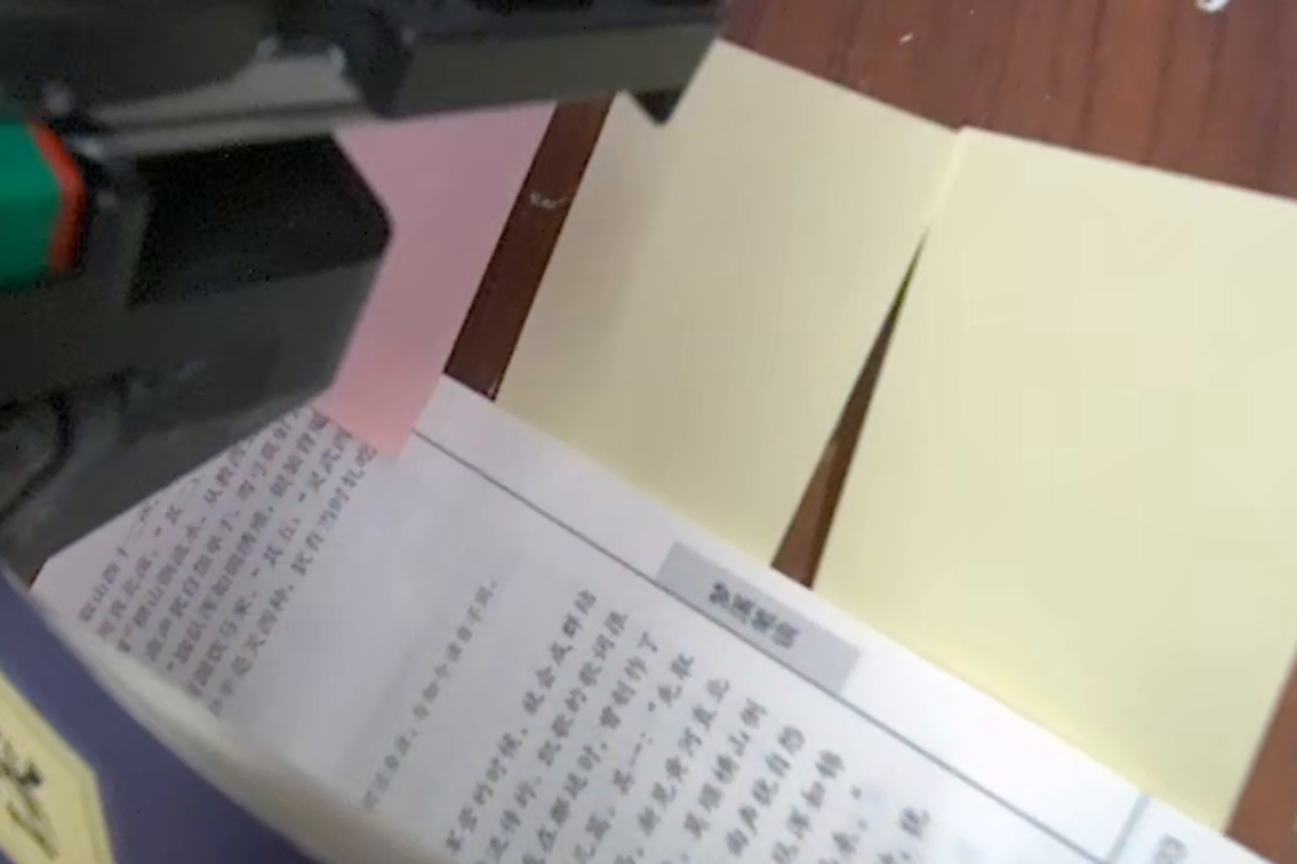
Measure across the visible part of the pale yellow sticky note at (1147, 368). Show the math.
Real size ≈ 6.8 cm
Opposite edges: (1023, 710), (1214, 185)
Apparent size = √((1214 − 1023)² + (710 − 185)²) = 559 px
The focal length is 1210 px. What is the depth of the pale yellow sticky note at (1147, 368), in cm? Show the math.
Depth = focal length × real size / apparent size = 1210 × 6.8 / 559 = 14.7 cm
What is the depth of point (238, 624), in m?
0.202
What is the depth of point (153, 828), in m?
0.095
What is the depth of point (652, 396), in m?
0.182
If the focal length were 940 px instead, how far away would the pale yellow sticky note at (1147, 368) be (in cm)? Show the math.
Depth = focal length × real size / apparent size = 940 × 6.8 / 559 = 11.4 cm
